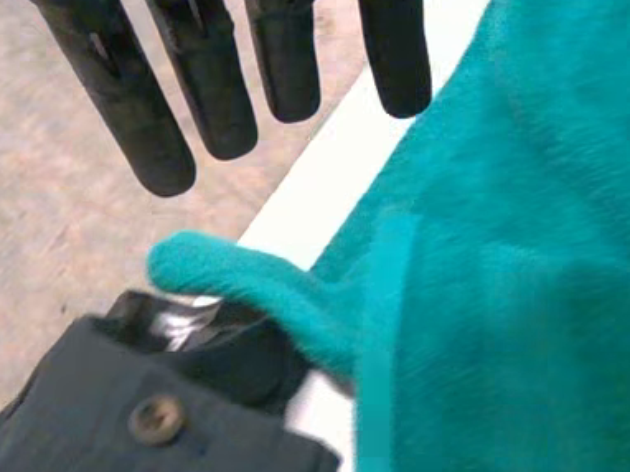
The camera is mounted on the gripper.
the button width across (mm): 20
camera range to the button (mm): 230
